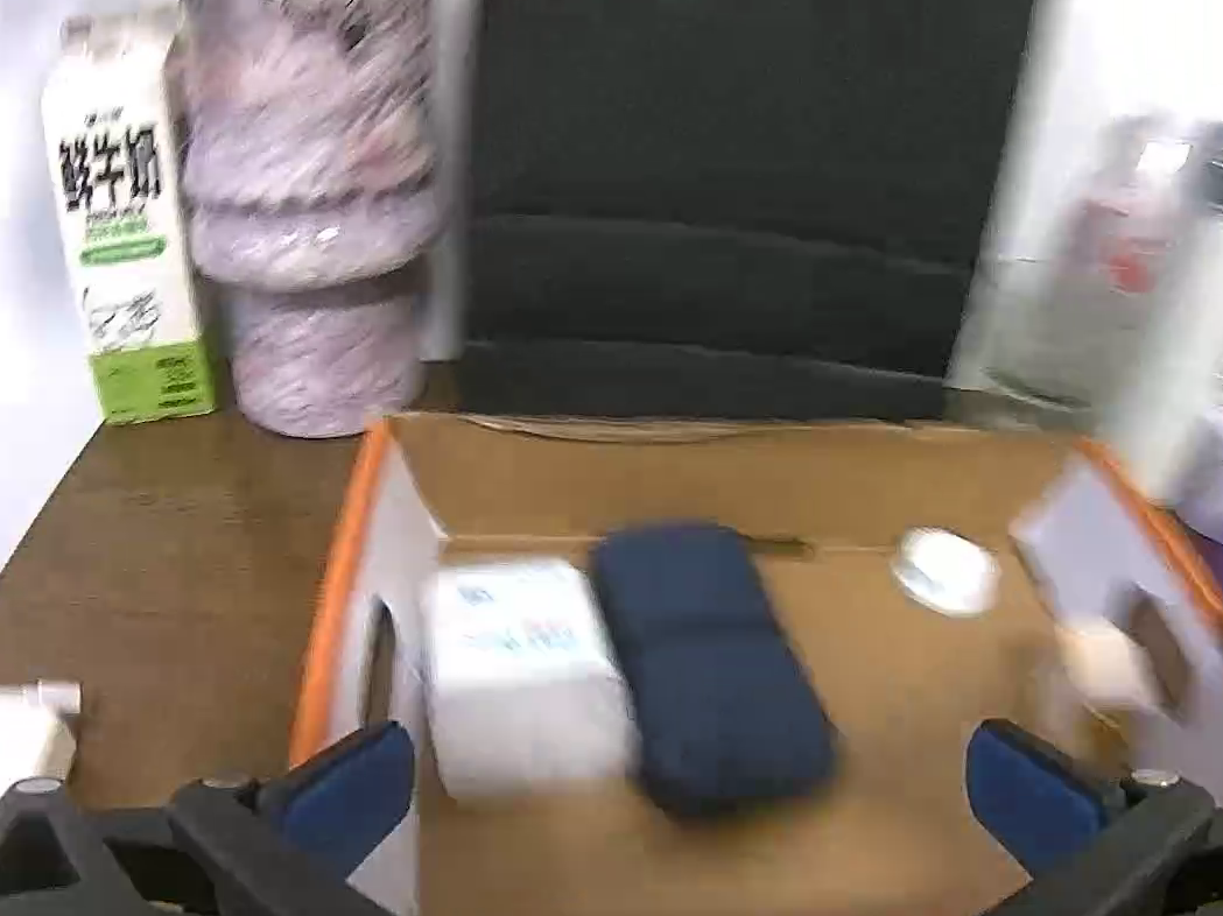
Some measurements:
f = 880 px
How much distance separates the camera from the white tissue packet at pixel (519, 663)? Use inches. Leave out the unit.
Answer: 11.1
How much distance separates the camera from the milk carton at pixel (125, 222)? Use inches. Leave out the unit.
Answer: 14.1
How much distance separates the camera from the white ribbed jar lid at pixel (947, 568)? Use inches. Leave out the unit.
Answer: 15.3
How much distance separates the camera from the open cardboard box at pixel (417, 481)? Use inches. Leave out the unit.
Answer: 13.9
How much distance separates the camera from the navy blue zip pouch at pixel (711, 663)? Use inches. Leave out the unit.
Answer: 12.2
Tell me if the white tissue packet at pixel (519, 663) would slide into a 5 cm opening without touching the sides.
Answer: Nope
